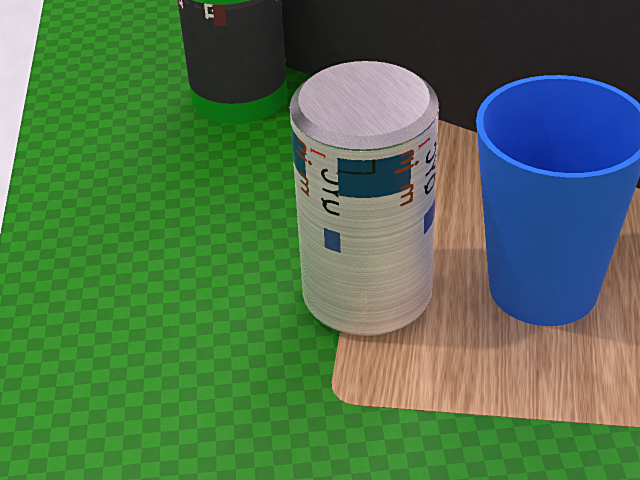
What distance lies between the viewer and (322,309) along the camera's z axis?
1.823 ft

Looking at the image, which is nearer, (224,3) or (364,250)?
(364,250)

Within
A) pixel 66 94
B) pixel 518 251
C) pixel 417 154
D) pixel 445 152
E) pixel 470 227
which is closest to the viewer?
pixel 417 154

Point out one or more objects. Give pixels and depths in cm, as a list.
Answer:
- cup [549,211]: 50.2 cm

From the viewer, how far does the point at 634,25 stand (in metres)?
0.58

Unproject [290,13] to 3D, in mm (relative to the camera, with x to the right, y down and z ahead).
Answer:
(-19, -142, 715)

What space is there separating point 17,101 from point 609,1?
176.9 cm

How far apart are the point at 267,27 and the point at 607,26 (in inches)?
7.74

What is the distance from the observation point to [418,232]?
524mm

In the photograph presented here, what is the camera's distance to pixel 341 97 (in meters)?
0.50

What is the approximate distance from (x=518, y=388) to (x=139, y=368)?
0.596ft

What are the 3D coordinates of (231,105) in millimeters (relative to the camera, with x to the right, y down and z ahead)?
(-54, -82, 692)

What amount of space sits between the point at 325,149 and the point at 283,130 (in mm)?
211

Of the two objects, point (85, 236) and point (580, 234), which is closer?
point (580, 234)

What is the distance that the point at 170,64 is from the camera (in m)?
0.75

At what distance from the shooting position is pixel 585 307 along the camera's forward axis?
559 millimetres

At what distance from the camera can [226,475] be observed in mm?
502

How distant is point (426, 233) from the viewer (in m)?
0.53
